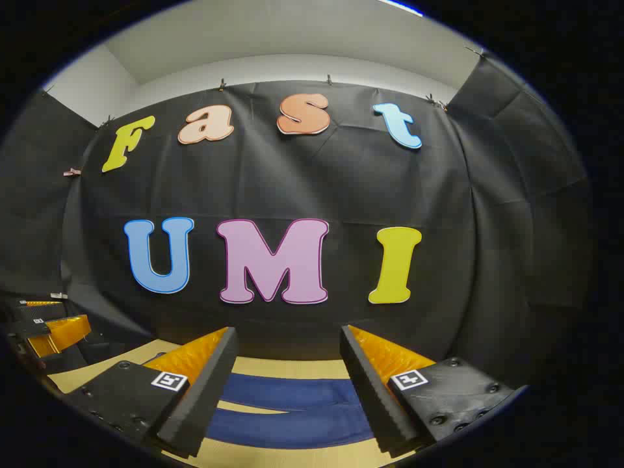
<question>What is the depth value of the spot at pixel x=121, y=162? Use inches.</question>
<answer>21.7 in</answer>
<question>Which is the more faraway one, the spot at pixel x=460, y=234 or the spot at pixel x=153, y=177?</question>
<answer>The spot at pixel x=460, y=234</answer>
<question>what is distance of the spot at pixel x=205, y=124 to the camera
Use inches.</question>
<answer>23.7 in</answer>
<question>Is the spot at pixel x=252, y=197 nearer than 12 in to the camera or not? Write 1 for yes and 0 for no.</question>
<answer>0</answer>
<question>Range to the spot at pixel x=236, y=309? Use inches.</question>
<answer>24.5 in</answer>
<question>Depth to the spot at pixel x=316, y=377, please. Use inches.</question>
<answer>21.7 in</answer>
